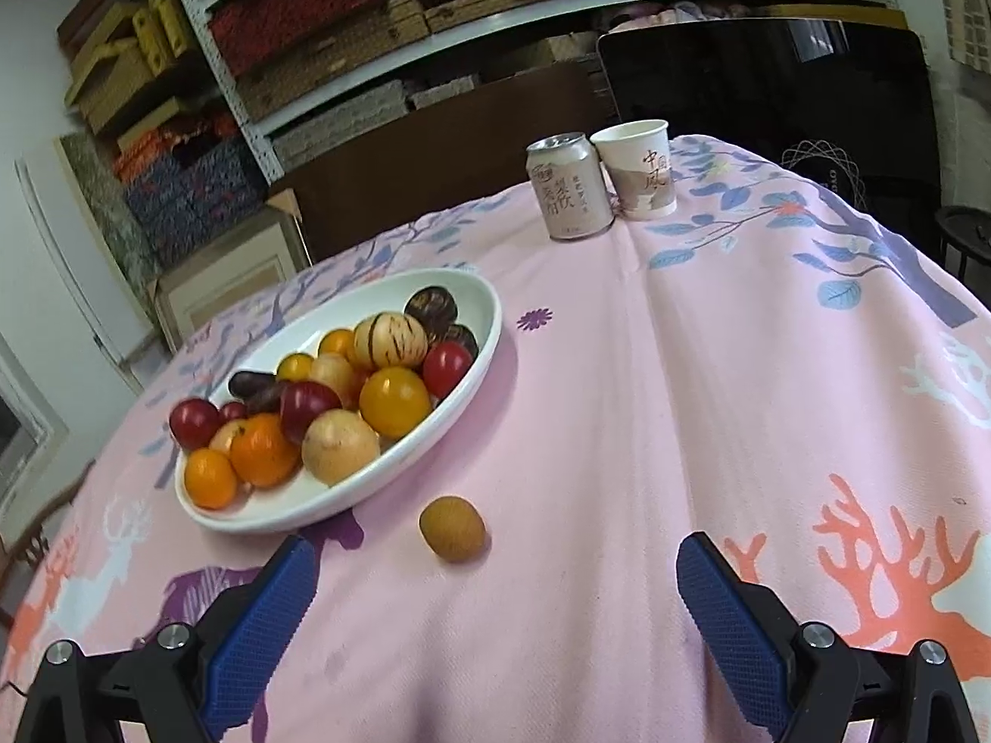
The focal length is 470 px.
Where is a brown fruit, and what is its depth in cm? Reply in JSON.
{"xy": [453, 527], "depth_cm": 18.4}
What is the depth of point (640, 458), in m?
0.20
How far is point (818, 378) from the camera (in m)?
0.18
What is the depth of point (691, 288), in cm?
27.4
